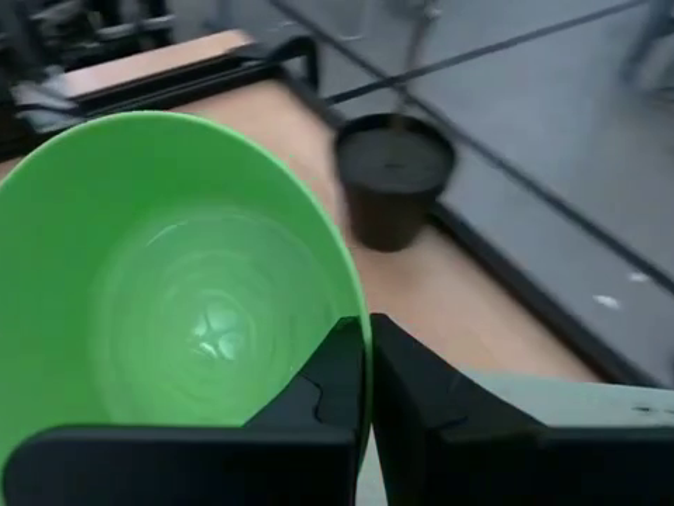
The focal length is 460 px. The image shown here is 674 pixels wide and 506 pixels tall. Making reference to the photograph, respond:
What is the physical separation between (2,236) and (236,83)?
25.09 inches

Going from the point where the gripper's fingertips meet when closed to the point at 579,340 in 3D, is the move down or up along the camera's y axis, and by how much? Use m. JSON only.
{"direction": "down", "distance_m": 0.056}

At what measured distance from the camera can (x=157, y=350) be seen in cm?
15.5

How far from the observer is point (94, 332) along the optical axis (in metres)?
0.154

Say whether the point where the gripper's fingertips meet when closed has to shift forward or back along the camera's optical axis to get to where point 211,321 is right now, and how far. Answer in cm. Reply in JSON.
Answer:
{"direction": "forward", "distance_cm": 4.3}

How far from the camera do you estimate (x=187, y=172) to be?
0.439 feet

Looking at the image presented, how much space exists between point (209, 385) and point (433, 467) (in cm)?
10.6

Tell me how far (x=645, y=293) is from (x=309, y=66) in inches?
54.52

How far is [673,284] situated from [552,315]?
1.450 metres

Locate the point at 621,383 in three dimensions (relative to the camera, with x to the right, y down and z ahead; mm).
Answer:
(229, 105, 379)

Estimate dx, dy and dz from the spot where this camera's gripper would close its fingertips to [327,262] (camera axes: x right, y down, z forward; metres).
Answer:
(-0.008, -0.017, 0.022)

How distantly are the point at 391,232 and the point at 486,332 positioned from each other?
5.05 inches

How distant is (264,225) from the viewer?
0.145 metres

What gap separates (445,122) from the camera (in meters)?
2.181

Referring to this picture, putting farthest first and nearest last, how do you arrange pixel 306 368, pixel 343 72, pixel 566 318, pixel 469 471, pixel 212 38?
pixel 343 72, pixel 212 38, pixel 566 318, pixel 306 368, pixel 469 471

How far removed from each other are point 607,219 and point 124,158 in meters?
1.950

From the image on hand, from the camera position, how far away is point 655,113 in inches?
88.48

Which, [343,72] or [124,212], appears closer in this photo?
[124,212]

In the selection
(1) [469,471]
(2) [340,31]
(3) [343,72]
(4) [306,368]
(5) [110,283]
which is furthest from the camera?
(2) [340,31]

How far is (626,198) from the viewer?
6.027 feet

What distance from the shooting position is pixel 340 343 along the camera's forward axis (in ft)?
0.293

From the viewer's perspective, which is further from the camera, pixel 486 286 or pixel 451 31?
pixel 451 31

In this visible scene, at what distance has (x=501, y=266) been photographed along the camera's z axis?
0.460 meters

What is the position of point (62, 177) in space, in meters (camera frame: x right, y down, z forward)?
(-0.079, -0.021, 0.127)

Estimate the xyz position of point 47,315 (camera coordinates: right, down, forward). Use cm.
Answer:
(-9.4, 2.0, 14.3)

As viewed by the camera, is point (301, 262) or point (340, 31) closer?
point (301, 262)

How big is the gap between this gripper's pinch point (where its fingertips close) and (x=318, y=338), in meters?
0.034
